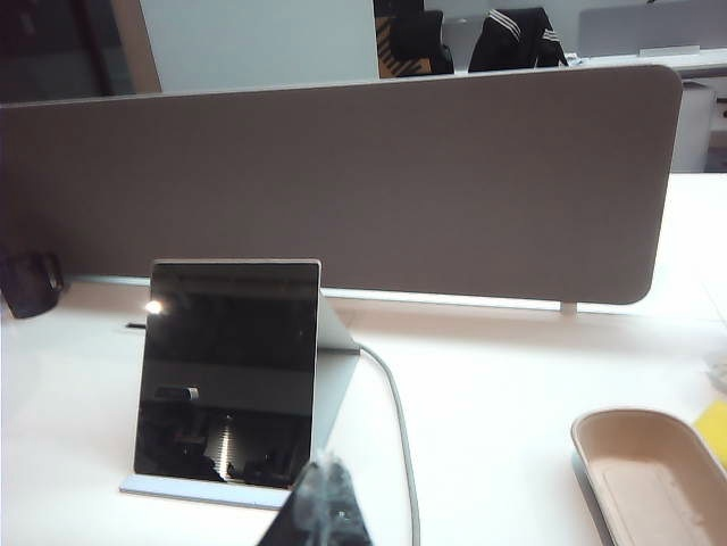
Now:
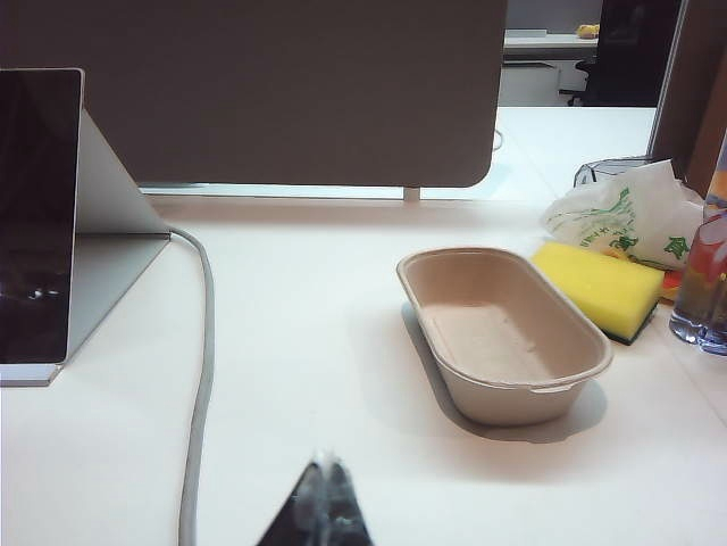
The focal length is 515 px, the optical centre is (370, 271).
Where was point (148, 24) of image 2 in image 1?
[344, 174]
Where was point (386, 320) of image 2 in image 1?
[558, 469]
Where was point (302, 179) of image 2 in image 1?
[465, 291]
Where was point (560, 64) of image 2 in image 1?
[718, 85]
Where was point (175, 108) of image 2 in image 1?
[360, 235]
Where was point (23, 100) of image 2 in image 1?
[276, 282]
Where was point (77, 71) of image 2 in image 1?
[316, 263]
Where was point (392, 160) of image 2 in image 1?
[550, 280]
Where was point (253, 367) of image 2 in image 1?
[451, 513]
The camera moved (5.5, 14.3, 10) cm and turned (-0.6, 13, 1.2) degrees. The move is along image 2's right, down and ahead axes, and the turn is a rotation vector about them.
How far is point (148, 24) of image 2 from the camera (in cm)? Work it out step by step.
In image 1: (344, 174)
Lens distortion: small
Corrected for the turn = (344, 174) rotated by (0.6, -13, -1.2) degrees = (221, 166)
Parallax in y = 166 - 24 = 142 px
Pixels from centre = 166 - 271 = -105 px
Depth = (focal length * move down - pixels from centre * move ahead) / parallax = (515 * 14.3 - (-105) * 10) / 142 = (7364.5 - (-1050)) / 142 = 8414.5 / 142 = 59.3 cm
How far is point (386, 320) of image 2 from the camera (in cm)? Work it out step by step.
In image 1: (558, 469)
Lens distortion: small
Corrected for the turn = (558, 469) rotated by (0.6, -13, -1.2) degrees = (437, 450)
Parallax in y = 450 - 320 = 130 px
Pixels from centre = 450 - 271 = 179 px
Depth = (focal length * move down - pixels from centre * move ahead) / parallax = (515 * 14.3 - 179 * 10) / 130 = (7364.5 - 1790) / 130 = 5574.5 / 130 = 42.9 cm
